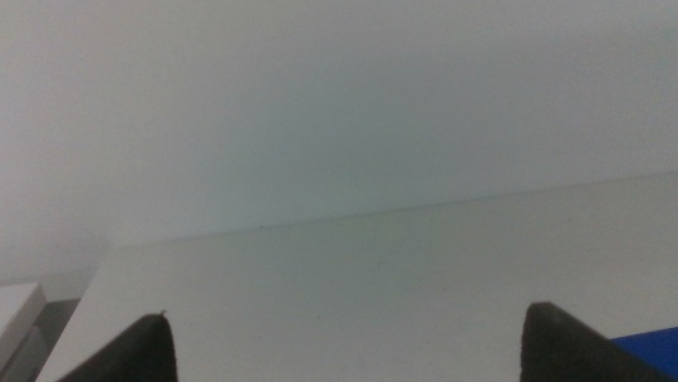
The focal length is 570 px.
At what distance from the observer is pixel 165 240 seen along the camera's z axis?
657 millimetres

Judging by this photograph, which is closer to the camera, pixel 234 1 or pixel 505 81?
pixel 234 1

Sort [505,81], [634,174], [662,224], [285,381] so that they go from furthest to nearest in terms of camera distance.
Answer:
[634,174] → [505,81] → [662,224] → [285,381]

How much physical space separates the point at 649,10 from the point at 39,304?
697 mm

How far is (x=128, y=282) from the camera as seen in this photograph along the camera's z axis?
0.579 metres

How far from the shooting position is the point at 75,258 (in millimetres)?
657

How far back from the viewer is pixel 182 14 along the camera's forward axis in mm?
564

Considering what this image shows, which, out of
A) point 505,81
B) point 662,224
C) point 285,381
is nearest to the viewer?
point 285,381

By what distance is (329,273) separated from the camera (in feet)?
1.793

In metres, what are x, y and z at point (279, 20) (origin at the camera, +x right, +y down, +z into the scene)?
(-0.060, -0.170, 0.573)

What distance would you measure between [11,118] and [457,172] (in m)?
0.480

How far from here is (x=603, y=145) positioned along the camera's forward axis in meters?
0.656

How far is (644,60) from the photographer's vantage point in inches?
24.51

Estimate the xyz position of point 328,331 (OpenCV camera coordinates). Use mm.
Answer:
(-9, 115, 463)

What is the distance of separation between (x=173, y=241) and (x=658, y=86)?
570mm

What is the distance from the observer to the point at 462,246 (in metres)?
0.567

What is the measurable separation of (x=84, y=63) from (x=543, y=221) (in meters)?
0.494

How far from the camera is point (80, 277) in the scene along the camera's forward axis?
26.25 inches

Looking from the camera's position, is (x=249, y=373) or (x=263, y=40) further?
(x=263, y=40)

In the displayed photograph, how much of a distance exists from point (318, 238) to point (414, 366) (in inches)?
9.29

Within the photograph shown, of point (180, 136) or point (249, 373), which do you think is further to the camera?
point (180, 136)

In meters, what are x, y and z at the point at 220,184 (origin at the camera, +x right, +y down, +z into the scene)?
(-0.133, -0.008, 0.635)

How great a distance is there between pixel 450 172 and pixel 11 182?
482 mm
